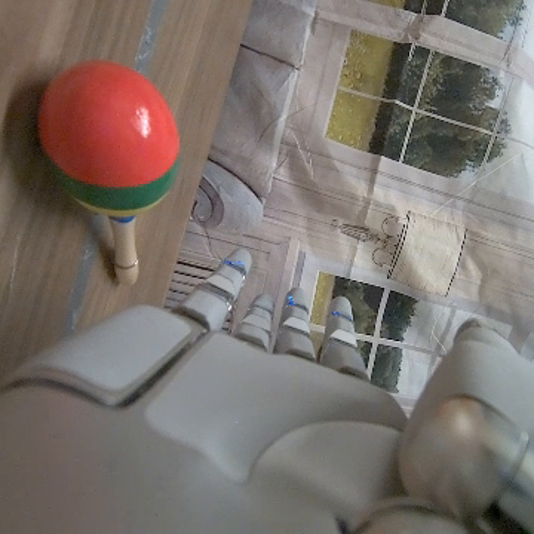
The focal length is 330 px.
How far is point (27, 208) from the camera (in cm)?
15.4
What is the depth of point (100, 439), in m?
0.051
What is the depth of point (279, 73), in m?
0.491
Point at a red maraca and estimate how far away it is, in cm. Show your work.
Location: (107, 120)
Endpoints: (70, 193), (177, 129)
Apparent size = √((177 - 70)² + (193 - 129)²) = 125 px
Physical size ≈ 5.2 cm
Depth = focal length · physical size / apparent size = 330 · 5.2 / 125 = 13.7 cm
